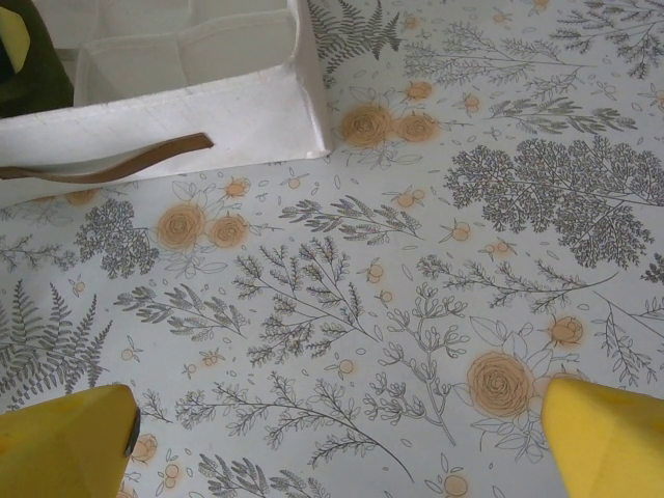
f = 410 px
Estimate the camera's range to the spot at (32, 134). A rough figure will do.
Answer:
approximately 262 mm
camera to the spot at (424, 481) distance pls
A rough figure will do.
Answer:
approximately 239 mm
Taking 180 mm as the threshold, is the spot at (60, 175) beyond it from the camera?
Answer:
yep
How far do you reckon the spot at (32, 134) is from the spot at (38, 353)? A rough figure will do.
Answer:
approximately 161 mm
Am I right that the spot at (11, 146) is closer to the camera than the spot at (77, 242), or not?
Answer:
yep
